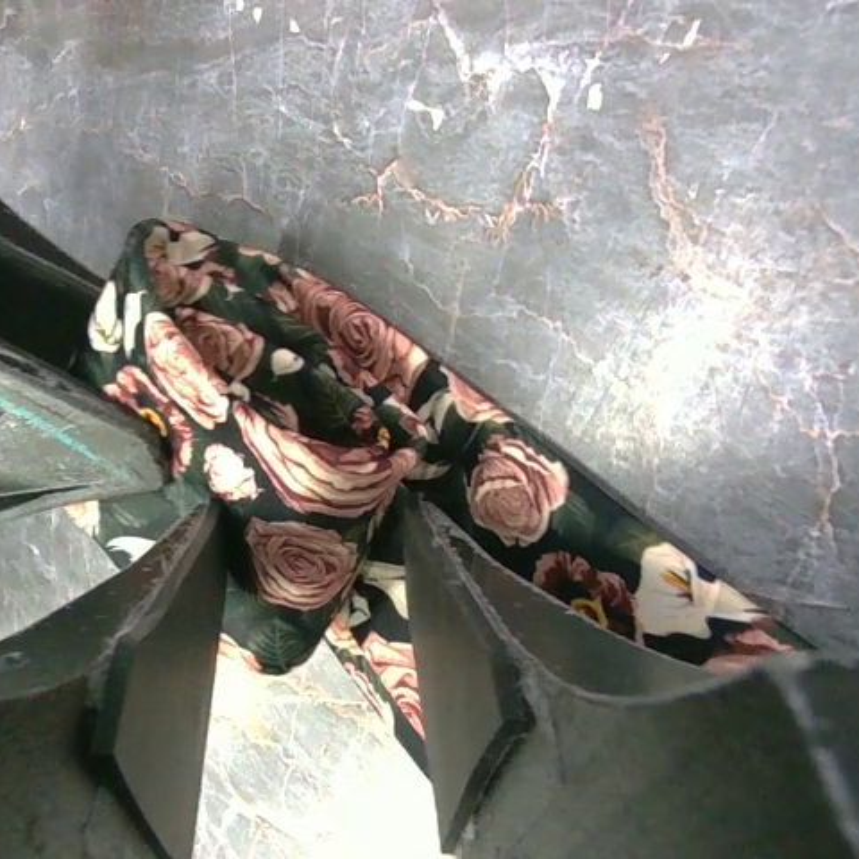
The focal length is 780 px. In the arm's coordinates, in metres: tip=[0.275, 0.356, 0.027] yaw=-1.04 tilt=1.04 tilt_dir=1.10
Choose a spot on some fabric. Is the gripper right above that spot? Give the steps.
Fabric: at (314, 419)
Spot straight below the gripper: (315, 518)
Offset right in the image ≈ 0.007 m
Offset up in the image ≈ 0.019 m
Image right, in the arm's axes = (cos(yaw), sin(yaw)) = (cos(-1.04), sin(-1.04)) = (0.506, -0.862)
Image up, in the arm's axes = (-sin(yaw), cos(yaw)) = (0.862, 0.506)
Move = offset right × image right + offset up × image up = 0.007 × (0.506, -0.862) + 0.019 × (0.862, 0.506) = (0.020, 0.004) m
Goal = tip + move = (0.275, 0.356) + (0.020, 0.004) = (0.295, 0.360) m
Length of the move = √(0.020² + 0.004²) = 0.02040 m
Lined up (within 0.02 m)? 0.02040 ≥ 0.02, so no
